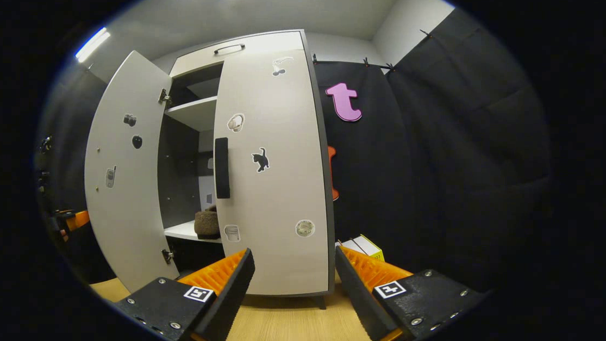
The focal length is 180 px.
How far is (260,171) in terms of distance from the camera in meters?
0.381

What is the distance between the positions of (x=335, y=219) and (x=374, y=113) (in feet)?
2.305

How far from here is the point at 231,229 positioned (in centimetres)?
36.9

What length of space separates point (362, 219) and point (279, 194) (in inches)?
24.00

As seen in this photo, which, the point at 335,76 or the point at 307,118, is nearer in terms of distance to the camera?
the point at 307,118

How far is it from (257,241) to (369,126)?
84.3 cm

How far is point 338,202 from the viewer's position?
0.844 metres

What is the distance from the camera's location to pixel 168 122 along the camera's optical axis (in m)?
0.462

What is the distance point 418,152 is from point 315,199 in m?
0.768

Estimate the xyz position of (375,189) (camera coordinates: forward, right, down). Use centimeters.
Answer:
(83.8, 37.6, 11.2)

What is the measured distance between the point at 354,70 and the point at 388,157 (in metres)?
0.699

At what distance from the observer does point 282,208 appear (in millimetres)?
377

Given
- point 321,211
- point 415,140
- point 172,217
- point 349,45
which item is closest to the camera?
point 321,211

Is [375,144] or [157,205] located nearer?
[157,205]

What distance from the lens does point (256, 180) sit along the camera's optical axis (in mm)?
379

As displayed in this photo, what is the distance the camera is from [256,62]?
1.362 ft

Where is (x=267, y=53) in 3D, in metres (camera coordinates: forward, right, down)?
(0.422, -0.104, -0.420)

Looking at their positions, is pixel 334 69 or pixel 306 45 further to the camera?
pixel 334 69

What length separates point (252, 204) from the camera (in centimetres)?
37.5

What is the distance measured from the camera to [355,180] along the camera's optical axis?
85.3 cm

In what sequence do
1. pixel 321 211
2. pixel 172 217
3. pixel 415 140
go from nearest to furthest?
pixel 321 211, pixel 172 217, pixel 415 140

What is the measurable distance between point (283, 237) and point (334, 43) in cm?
241.8

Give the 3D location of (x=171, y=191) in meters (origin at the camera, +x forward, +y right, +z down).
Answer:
(0.485, -0.464, 0.087)
